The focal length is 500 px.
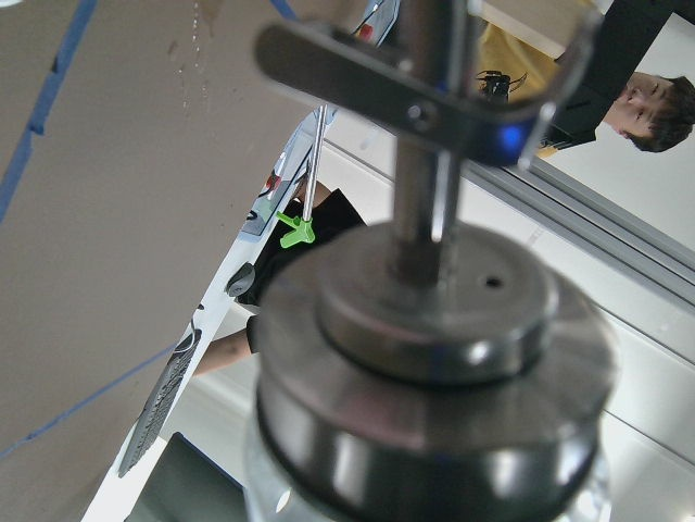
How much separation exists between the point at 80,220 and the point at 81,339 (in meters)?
0.140

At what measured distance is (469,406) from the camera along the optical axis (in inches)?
4.51

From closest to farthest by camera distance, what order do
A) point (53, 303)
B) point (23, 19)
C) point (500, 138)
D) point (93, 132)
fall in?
point (500, 138), point (23, 19), point (93, 132), point (53, 303)

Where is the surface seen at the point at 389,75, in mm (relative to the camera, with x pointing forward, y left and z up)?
(106, -9, 39)

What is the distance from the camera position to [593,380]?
0.122m

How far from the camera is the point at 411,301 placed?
12.5 centimetres

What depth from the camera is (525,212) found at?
566mm

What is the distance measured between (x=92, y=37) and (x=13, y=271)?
0.436ft

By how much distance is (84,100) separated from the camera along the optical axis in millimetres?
247

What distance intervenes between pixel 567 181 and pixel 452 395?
0.505 meters

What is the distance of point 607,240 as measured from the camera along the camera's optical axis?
0.558m

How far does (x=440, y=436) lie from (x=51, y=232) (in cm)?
26.2

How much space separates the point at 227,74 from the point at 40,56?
6.90 inches

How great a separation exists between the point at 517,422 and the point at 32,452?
470mm

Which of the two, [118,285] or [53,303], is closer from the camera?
[53,303]

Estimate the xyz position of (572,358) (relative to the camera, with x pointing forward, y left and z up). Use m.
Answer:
(0.126, -0.056, -0.025)

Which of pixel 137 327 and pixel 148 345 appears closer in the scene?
pixel 137 327

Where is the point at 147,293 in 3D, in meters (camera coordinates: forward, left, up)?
(0.473, 0.190, -0.032)

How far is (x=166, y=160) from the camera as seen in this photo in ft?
1.184

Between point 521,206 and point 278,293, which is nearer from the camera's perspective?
point 278,293

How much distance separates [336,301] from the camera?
0.418 ft

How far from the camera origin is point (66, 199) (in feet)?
0.917

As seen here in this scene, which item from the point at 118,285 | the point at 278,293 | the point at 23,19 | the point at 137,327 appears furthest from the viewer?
the point at 137,327
